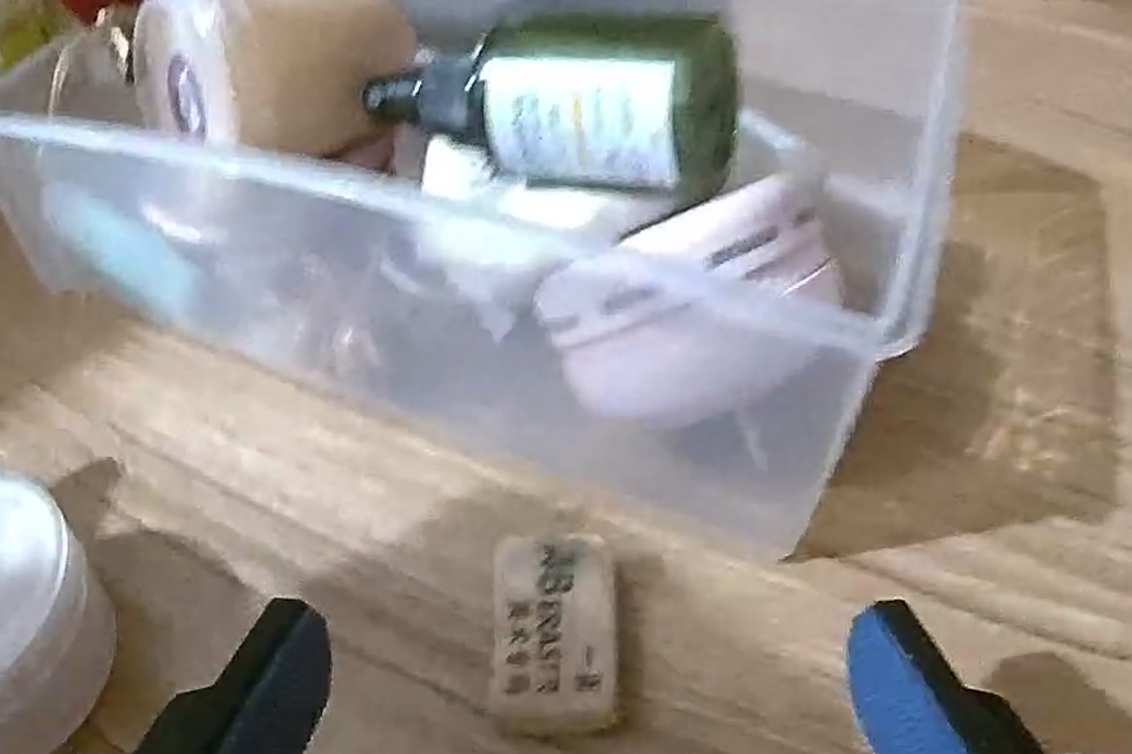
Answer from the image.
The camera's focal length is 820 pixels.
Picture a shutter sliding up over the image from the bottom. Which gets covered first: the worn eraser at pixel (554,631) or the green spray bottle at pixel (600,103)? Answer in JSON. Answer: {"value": "the worn eraser"}
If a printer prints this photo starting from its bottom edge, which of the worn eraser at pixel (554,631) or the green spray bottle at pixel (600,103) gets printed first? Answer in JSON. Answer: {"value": "the worn eraser"}
